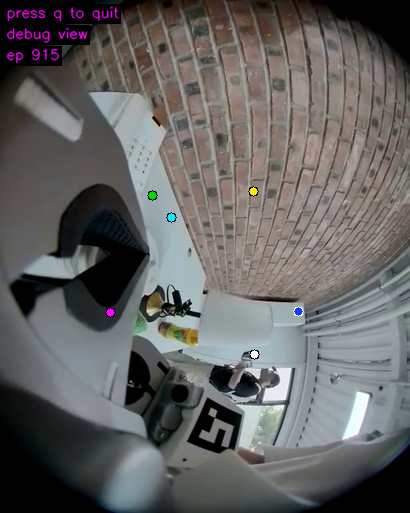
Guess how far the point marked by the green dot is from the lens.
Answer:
about 362 mm
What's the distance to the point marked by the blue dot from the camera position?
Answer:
about 1225 mm
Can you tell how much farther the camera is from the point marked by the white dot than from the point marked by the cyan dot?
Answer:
about 1551 mm
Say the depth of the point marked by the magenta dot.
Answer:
about 46 mm
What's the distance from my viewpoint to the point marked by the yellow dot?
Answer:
about 420 mm
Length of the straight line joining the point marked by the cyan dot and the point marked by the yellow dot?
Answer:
about 352 mm
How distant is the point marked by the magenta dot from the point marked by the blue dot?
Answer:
about 1813 mm
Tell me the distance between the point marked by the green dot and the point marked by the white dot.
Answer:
about 3126 mm
